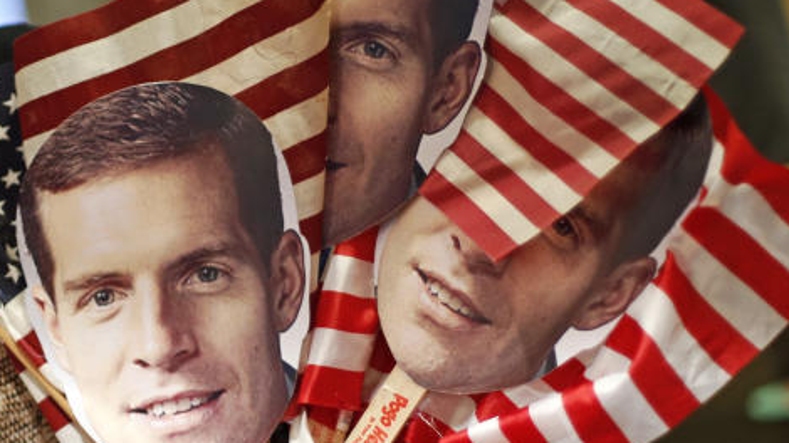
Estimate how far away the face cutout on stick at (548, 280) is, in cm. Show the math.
Edge pixels: (375, 299), (707, 172)
Actual span ≈ 26.9 cm
Span in the image = √((707 - 375)² + (299 - 172)²) = 355 px
Focal length ≈ 1290 px
Depth = focal length · actual span / span in the image = 1290 · 26.9 / 355 = 97.7 cm
